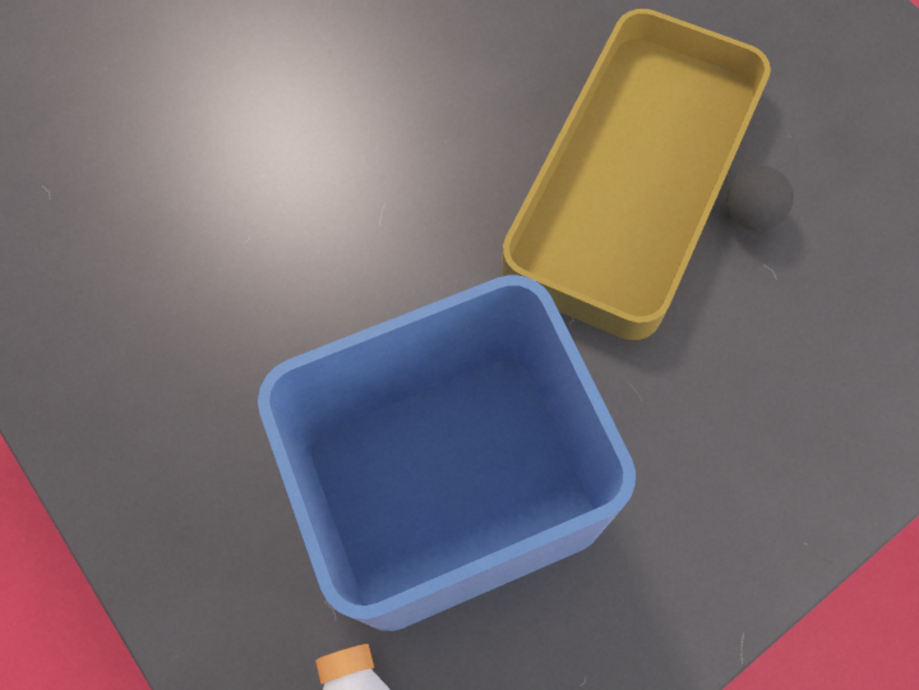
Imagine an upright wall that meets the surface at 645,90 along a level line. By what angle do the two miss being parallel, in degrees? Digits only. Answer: 90
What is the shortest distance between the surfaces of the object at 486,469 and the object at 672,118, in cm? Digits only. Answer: 4.1
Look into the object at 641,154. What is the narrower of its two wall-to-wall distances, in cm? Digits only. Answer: 10.6
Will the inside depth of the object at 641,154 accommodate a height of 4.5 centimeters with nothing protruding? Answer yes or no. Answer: no
